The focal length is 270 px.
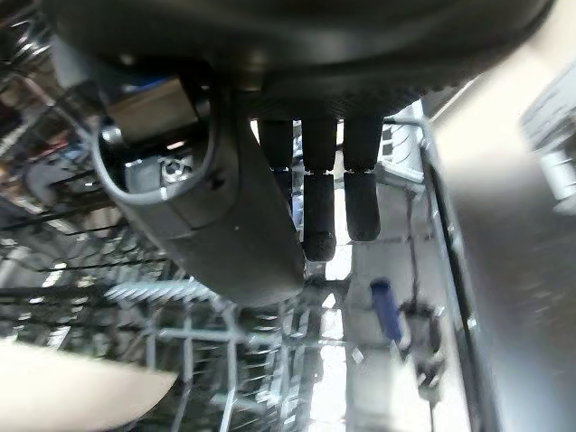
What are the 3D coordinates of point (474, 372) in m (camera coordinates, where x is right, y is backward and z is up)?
(0.087, -0.127, -0.074)

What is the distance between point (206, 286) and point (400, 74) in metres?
0.073

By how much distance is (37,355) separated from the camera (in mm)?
120

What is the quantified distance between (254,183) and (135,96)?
0.027 meters

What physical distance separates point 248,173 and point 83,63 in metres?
0.033

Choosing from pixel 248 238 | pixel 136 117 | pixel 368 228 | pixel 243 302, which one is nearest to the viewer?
pixel 136 117

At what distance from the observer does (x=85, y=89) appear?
1.87 inches

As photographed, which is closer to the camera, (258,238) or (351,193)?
(258,238)

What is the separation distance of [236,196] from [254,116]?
0.024 m

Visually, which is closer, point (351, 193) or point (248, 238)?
point (248, 238)

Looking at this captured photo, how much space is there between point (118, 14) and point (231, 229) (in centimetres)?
4.0

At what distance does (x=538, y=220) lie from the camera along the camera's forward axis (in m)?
0.180

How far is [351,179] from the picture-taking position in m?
0.139

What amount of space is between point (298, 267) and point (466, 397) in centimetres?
11.1

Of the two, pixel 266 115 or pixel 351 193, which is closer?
pixel 266 115

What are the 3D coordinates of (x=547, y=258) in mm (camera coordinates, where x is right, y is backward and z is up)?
(158, -167, -26)

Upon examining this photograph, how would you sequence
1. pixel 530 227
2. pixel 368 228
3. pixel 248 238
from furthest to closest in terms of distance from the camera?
pixel 530 227 → pixel 368 228 → pixel 248 238

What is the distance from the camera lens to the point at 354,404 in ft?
0.653

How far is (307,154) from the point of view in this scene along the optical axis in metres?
0.129

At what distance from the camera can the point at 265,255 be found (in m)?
0.079

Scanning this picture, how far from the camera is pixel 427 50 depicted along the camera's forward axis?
48 millimetres

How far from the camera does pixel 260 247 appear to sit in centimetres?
7.5

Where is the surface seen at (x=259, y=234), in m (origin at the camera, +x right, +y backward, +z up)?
(-0.007, -0.071, -0.005)
